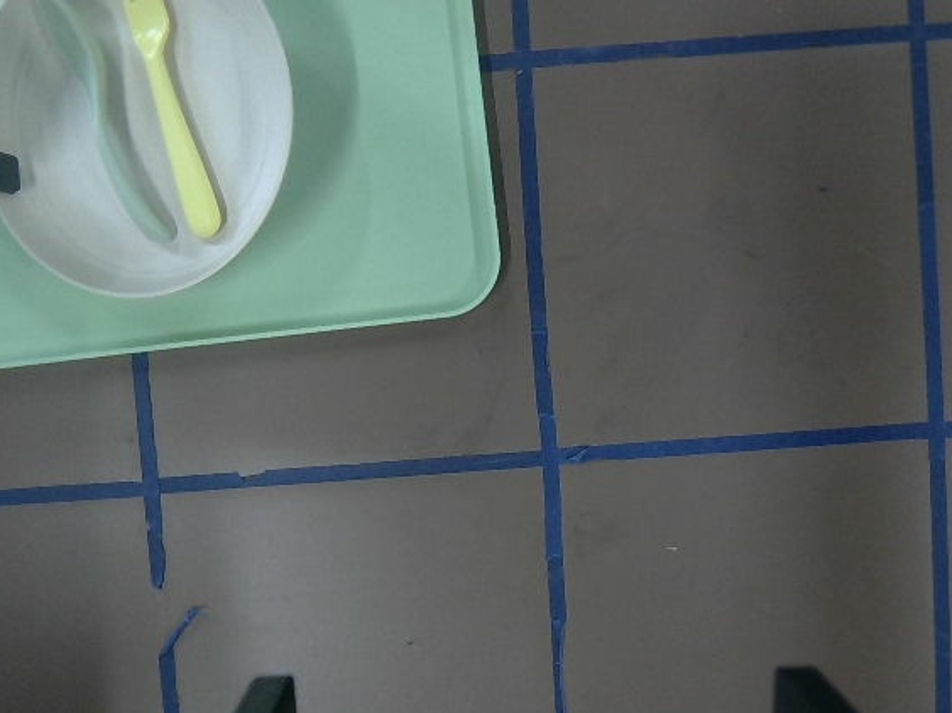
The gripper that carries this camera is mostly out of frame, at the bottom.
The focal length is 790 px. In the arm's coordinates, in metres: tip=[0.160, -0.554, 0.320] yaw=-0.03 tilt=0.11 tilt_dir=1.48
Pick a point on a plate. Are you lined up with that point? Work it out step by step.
Plate: pixel (68, 218)
Spot straight below the gripper: (493, 506)
Error right in the picture ≈ -0.250 m
Error up in the picture ≈ 0.181 m
Picture right, in the arm's axes = (cos(yaw), sin(yaw)) = (cos(-0.03), sin(-0.03)) = (1.000, -0.030)
Picture up, in the arm's axes = (-sin(yaw), cos(yaw)) = (0.030, 1.000)
Move = error right * picture right + error up * picture up = -0.250 * (1.000, -0.030) + 0.181 * (0.030, 1.000) = (-0.245, 0.189) m
Goal = tip + move = (0.160, -0.554) + (-0.245, 0.189) = (-0.085, -0.365) m
Distance to move = sqrt((-0.245)^2 + 0.189^2) = 0.309 m
Lined up (within 0.02 m)? 0.309 >= 0.02, so no
